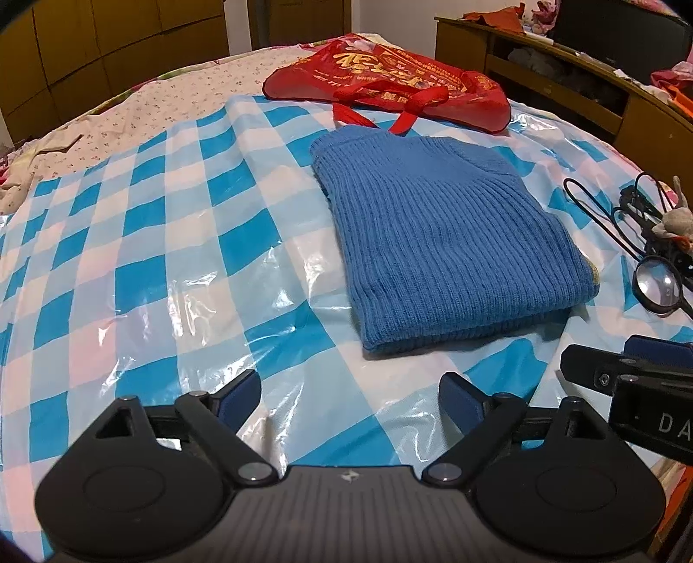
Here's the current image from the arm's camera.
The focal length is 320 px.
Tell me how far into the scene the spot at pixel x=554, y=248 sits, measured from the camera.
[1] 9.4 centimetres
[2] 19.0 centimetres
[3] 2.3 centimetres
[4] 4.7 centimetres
2
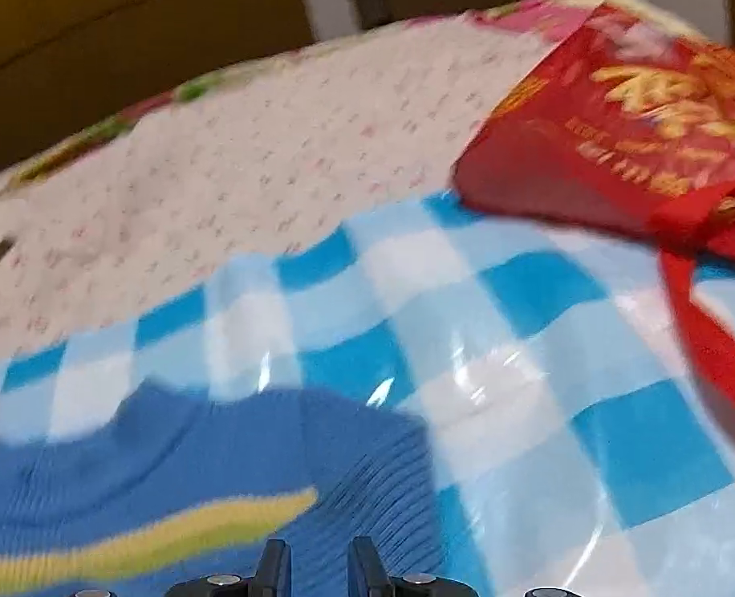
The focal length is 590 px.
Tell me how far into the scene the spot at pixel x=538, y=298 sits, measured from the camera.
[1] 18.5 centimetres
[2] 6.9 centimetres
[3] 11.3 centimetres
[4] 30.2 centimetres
4
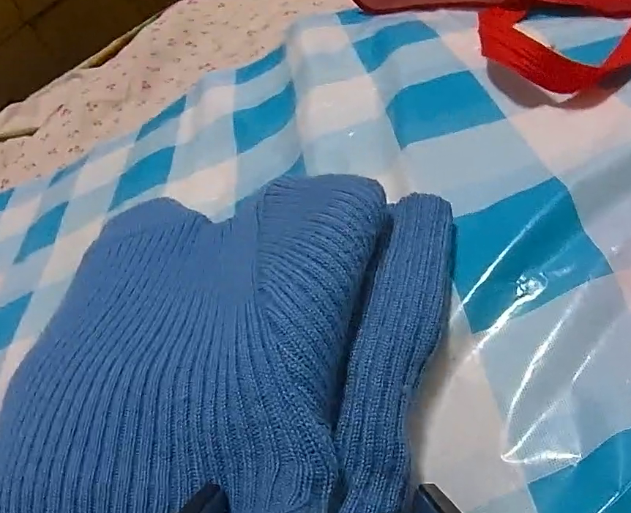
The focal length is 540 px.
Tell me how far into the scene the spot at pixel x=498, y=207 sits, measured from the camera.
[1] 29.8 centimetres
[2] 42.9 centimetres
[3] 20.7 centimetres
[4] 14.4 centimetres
3
